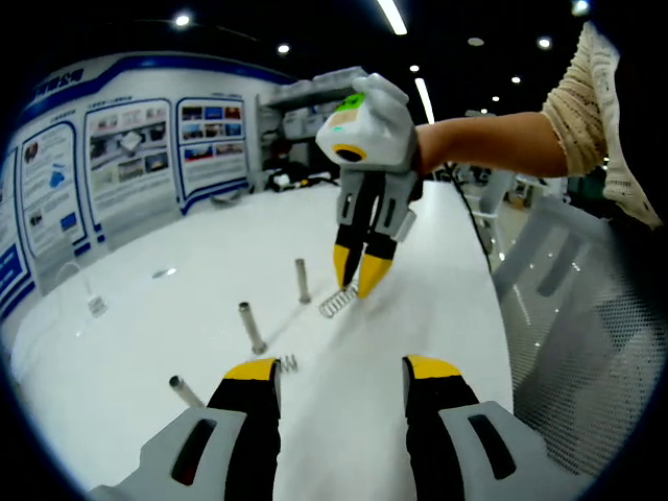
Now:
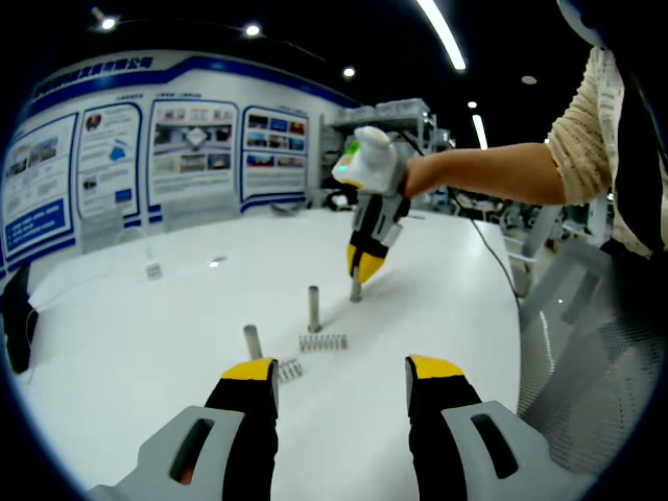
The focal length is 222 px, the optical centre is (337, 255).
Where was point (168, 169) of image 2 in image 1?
[107, 182]
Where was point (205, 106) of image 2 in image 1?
[137, 108]
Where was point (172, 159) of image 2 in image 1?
[110, 170]
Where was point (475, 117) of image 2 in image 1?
[418, 80]
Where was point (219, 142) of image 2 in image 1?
[155, 142]
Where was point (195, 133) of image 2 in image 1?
[129, 137]
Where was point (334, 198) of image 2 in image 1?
[276, 179]
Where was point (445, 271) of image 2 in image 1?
[404, 243]
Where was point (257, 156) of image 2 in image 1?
[194, 148]
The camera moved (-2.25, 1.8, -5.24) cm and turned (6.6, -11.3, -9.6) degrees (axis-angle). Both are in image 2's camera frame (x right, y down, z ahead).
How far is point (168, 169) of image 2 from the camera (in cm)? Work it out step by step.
In image 1: (107, 182)
Lens distortion: too large to triangulate
Depth ≈ 145.1 cm
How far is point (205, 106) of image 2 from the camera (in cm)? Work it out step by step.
In image 1: (137, 108)
Lens distortion: too large to triangulate
Depth ≈ 149.9 cm
